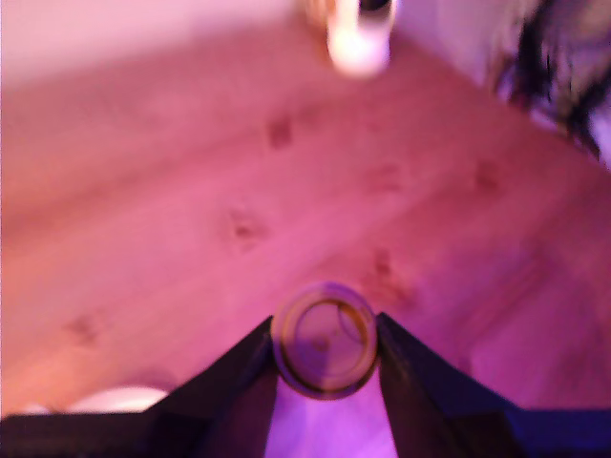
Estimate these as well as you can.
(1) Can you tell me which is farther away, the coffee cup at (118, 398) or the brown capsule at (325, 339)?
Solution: the coffee cup
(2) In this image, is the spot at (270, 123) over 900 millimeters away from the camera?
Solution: no
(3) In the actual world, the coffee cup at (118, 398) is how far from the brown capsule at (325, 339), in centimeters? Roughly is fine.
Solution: approximately 16 centimeters
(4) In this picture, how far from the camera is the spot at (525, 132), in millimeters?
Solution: approximately 539 millimeters
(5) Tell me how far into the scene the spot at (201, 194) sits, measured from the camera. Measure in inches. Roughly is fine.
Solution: approximately 16 inches
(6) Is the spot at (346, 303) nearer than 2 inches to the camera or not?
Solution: no
